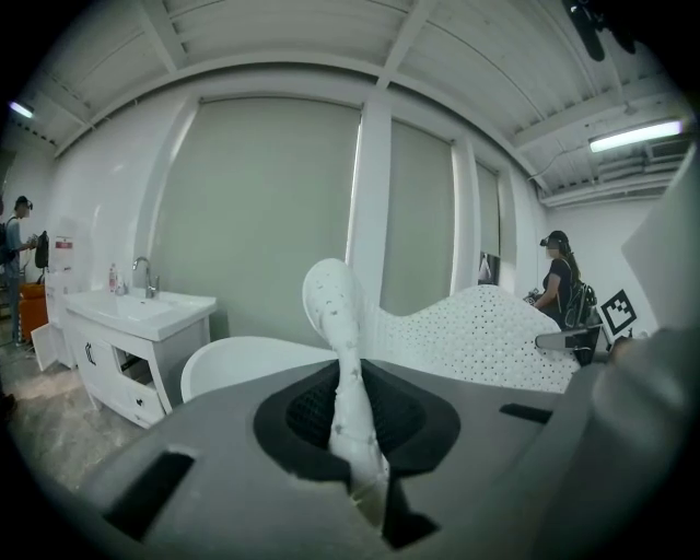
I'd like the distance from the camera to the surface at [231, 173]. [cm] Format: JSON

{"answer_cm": 91.7}

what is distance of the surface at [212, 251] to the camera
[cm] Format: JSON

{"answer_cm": 92.5}

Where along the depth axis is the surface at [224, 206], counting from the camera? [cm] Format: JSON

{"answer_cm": 92.8}

